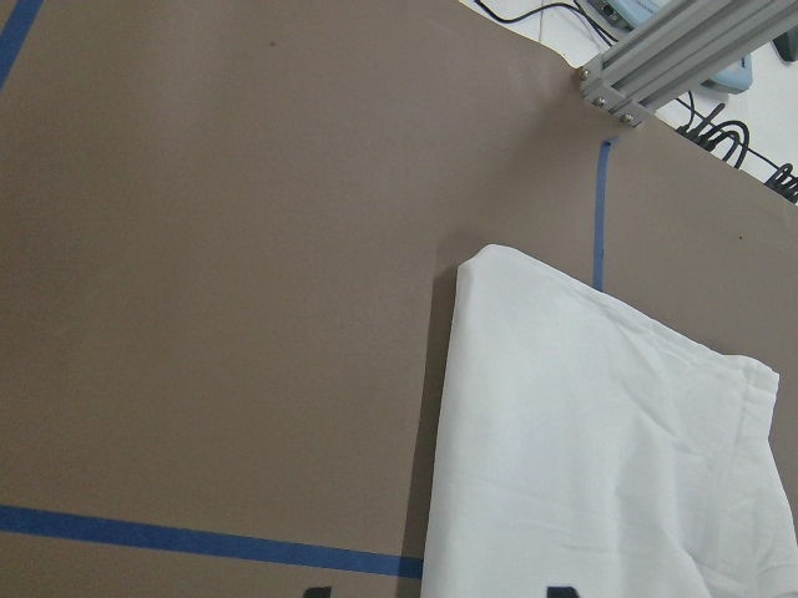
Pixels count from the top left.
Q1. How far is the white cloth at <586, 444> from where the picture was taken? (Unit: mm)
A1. 396 millimetres

